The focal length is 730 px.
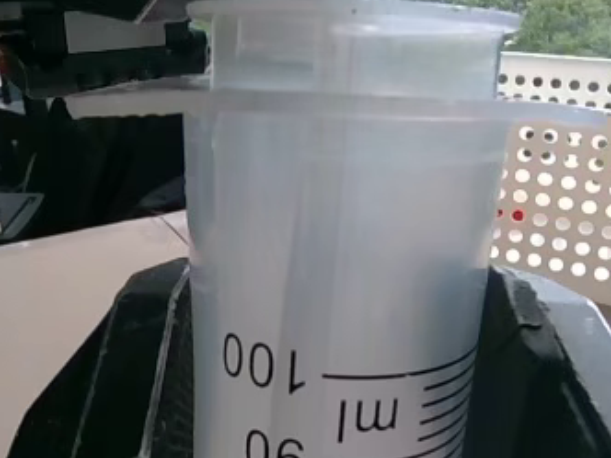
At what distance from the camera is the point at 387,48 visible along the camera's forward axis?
2.82 inches

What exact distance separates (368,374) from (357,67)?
3.1 cm

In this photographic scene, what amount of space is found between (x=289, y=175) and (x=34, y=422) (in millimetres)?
33

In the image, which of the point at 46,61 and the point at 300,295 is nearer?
the point at 300,295

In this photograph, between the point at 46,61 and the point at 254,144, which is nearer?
the point at 254,144

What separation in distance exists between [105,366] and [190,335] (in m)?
0.016

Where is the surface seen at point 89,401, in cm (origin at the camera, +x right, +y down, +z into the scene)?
(-2.0, 1.6, 6.6)

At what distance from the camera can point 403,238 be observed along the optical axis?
7.4cm

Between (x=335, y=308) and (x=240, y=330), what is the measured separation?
0.43 inches

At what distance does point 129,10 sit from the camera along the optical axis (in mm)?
96

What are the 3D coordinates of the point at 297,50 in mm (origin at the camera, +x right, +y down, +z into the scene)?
(-1, -17, 72)

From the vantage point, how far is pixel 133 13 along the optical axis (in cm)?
9.6

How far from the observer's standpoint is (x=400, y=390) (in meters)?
0.078

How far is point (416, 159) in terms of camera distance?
7.3 cm

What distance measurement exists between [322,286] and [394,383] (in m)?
0.013

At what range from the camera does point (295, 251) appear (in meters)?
0.074

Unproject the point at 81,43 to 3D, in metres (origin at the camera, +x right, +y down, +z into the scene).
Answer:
(-0.035, -0.029, 0.111)

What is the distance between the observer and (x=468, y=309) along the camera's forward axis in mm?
81

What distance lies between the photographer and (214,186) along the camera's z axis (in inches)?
3.05

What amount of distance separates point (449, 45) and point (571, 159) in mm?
385

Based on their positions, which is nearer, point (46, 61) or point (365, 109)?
point (365, 109)
